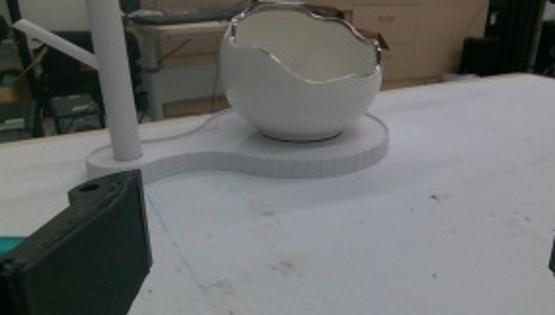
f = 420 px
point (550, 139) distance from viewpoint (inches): 16.2
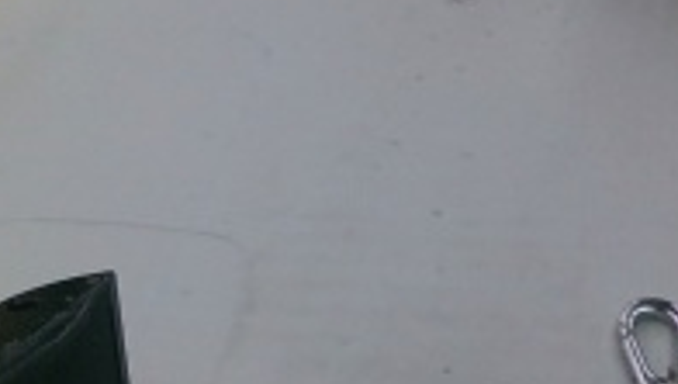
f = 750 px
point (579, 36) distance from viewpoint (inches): 14.0
